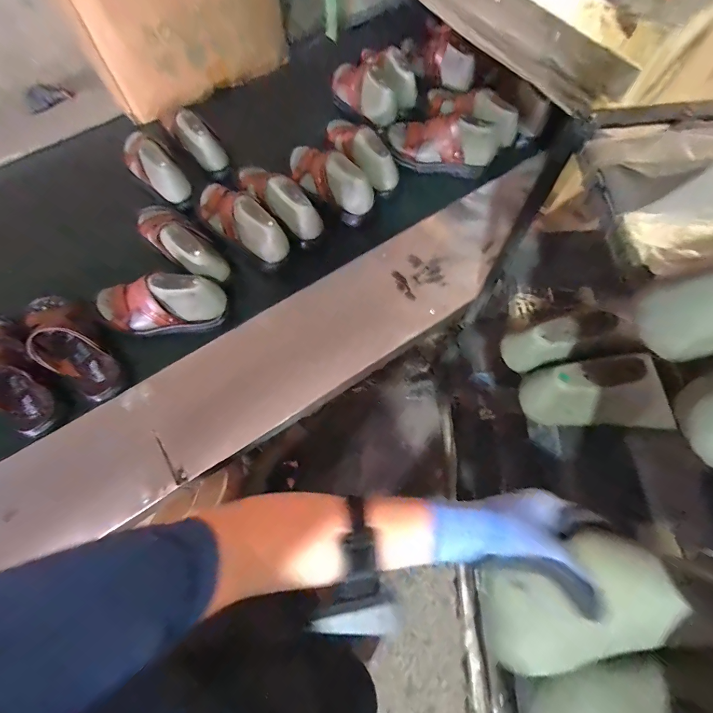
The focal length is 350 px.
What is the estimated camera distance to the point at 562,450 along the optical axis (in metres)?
0.468

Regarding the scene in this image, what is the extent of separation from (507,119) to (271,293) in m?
0.664

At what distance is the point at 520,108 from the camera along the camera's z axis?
0.842m

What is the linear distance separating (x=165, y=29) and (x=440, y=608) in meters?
1.752

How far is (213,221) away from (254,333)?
25.8cm

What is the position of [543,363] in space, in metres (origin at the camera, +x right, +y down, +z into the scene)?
(0.243, 0.009, 0.453)

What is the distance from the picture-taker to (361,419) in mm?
1297

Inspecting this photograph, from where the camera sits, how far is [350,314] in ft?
3.104

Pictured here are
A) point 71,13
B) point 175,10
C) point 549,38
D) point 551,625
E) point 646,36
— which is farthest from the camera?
point 175,10

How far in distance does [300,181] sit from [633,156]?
695 mm

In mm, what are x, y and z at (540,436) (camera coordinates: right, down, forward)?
(249, 109, 471)

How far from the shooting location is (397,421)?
1291mm

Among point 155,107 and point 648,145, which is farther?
point 155,107

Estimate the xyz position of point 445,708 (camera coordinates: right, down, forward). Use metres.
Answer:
(0.258, 1.021, 1.009)

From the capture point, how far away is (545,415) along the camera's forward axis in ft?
1.455

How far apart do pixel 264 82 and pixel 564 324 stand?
116.6 cm

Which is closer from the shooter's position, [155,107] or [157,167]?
[157,167]

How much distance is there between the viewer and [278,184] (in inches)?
28.15

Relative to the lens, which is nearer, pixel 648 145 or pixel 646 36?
pixel 648 145

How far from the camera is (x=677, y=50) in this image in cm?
55.7

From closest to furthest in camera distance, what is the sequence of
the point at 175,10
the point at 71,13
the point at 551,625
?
the point at 551,625
the point at 71,13
the point at 175,10

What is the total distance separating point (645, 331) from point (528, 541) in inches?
7.30

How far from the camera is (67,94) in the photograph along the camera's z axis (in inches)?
39.04
